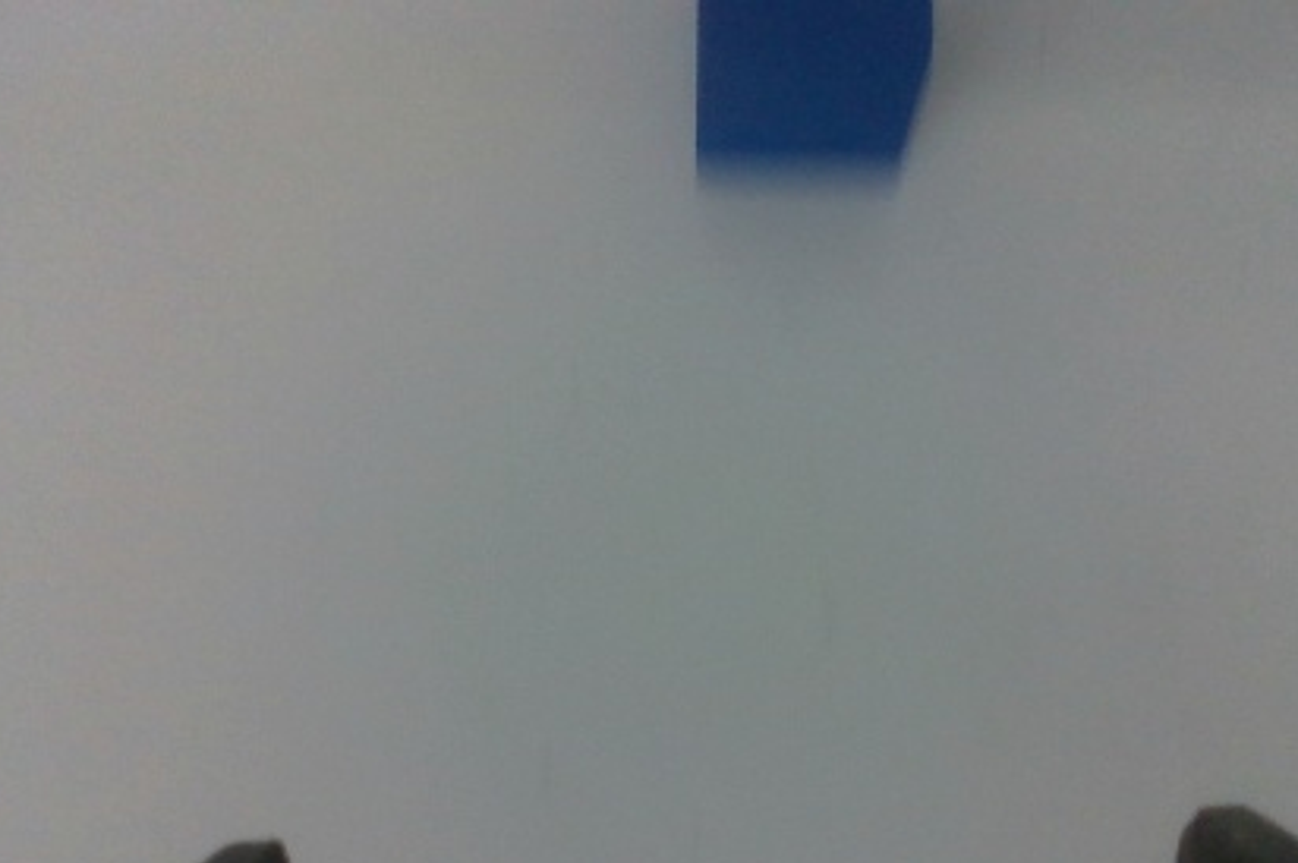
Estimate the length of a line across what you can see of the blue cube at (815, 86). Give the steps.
Actual size ~ 4.9 cm
Edge pixels: (697, 86), (924, 86)
Apparent size = 924 - 697 = 227 px
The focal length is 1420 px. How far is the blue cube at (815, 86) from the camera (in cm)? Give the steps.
Distance = focal length * actual size / apparent size = 1420 * 4.9 / 227 = 30.7 cm
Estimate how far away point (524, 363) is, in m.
0.34
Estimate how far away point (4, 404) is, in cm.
34.1
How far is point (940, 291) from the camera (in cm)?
34.9
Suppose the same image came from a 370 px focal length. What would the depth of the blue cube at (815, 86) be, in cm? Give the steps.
Distance = focal length * actual size / apparent size = 370 * 4.9 / 227 = 8.0 cm
